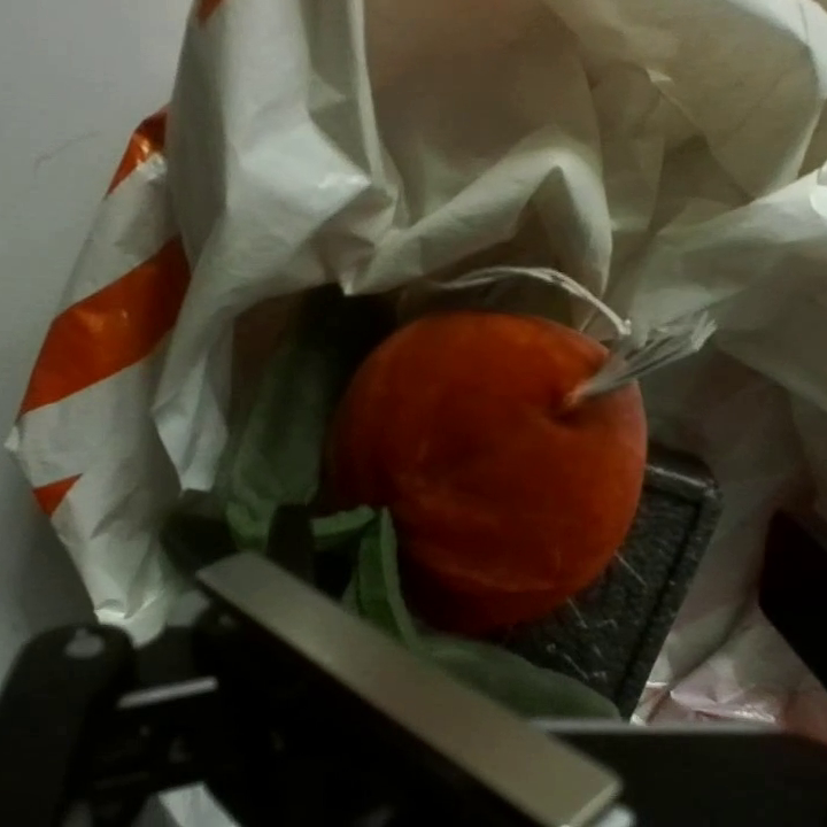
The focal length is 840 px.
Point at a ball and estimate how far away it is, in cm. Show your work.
Position in the image: (487, 471)
Opposite edges: (395, 332), (593, 583)
Apparent size = √((593 − 395)² + (583 − 332)²) = 320 px
Actual size ≈ 7.4 cm
Depth = focal length × actual size ÷ apparent size = 840 × 7.4 ÷ 320 = 19.4 cm
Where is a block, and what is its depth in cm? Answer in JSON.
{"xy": [664, 565], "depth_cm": 24.3}
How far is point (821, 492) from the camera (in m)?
0.25
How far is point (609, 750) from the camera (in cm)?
9.1
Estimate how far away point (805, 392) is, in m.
0.21
